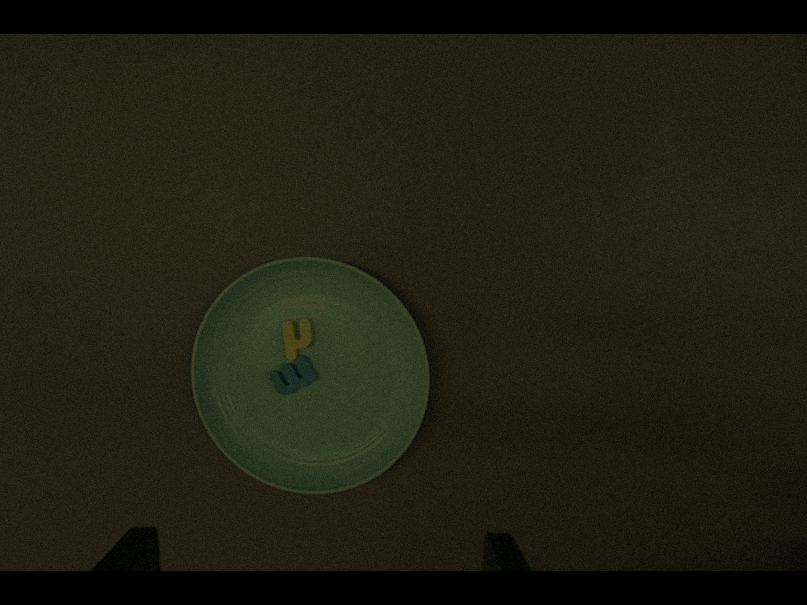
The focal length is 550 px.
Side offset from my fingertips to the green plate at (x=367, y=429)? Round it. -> 0.02 m to the right to line up with the green plate at (x=367, y=429).
